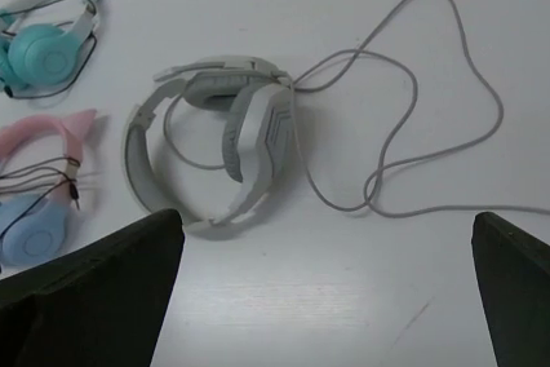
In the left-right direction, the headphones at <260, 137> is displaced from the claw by 0.084 m left.
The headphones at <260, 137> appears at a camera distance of 0.531 m.
